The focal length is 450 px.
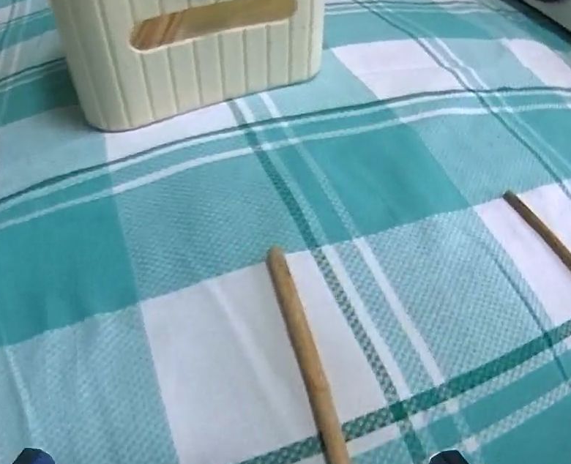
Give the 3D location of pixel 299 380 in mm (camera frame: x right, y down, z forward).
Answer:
(5, 53, 155)

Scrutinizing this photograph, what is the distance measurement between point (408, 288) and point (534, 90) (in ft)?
0.818

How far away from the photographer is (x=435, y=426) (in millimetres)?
145

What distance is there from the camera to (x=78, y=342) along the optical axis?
16.2cm

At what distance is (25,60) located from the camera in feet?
1.098

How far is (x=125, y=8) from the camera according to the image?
0.653 ft

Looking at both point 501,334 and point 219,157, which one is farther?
point 219,157

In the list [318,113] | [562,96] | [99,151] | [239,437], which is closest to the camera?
[239,437]

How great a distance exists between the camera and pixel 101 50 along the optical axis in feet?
0.691

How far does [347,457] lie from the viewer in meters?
0.136

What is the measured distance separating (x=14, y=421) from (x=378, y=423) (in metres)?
0.136

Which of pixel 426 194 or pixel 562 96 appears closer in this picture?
pixel 426 194

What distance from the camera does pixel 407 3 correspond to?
0.416 metres

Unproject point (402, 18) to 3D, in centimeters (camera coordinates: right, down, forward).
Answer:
(11.1, -20.4, 38.4)

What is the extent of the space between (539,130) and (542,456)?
8.89 inches

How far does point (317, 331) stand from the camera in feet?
0.550

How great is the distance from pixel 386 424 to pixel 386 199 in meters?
0.112
